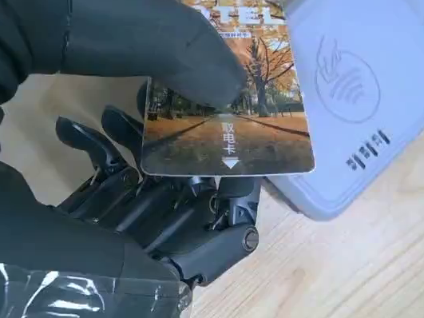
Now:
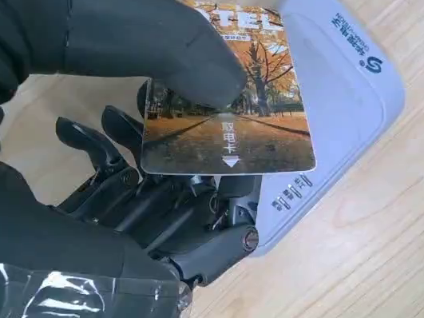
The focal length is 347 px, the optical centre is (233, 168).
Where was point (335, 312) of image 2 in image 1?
[399, 283]
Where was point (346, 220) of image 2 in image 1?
[414, 185]
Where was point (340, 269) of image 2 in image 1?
[406, 238]
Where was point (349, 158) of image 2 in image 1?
out of view
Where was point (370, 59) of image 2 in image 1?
out of view
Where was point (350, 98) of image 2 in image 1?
out of view
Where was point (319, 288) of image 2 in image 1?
[384, 258]
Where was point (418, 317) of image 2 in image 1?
out of view
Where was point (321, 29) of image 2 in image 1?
out of view
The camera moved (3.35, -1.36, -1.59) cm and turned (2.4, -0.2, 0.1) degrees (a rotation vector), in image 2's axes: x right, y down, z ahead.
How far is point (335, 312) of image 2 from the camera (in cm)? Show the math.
In image 1: (399, 283)
Lens distortion: small
With the camera's turn undone = (399, 283) rotated by (-2.4, 0.2, -0.1) degrees = (403, 299)
Parallax in x = 403 - 335 = 68 px
Pixels from centre = 403 - 233 = 170 px
Depth = (focal length * move right - pixels from centre * move ahead) / parallax = (347 * 3.35 - 170 * (-1.59)) / 68 = (1162.45 - (-270.3)) / 68 = 1432.75 / 68 = 21.1 cm
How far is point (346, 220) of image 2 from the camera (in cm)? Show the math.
In image 1: (414, 185)
Lens distortion: small
With the camera's turn undone = (414, 185) rotated by (-2.4, 0.2, -0.1) degrees = (416, 199)
Parallax in x = 416 - 346 = 70 px
Pixels from centre = 416 - 233 = 183 px
Depth = (focal length * move right - pixels from centre * move ahead) / parallax = (347 * 3.35 - 183 * (-1.59)) / 70 = (1162.45 - (-290.97)) / 70 = 1453.42 / 70 = 20.8 cm
